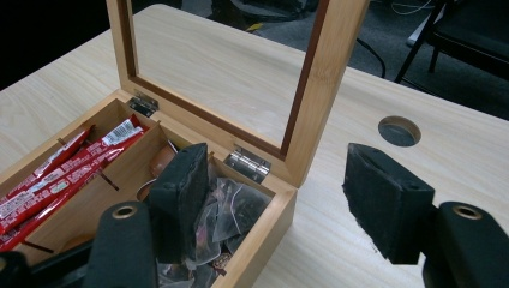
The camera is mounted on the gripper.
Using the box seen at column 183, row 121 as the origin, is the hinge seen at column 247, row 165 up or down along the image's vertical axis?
down
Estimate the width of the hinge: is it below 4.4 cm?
Yes.
